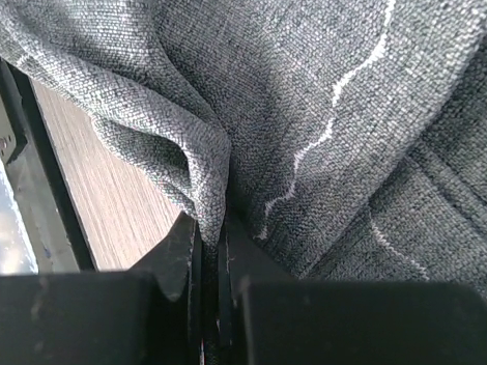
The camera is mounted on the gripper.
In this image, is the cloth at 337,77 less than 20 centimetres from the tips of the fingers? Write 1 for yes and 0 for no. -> 1
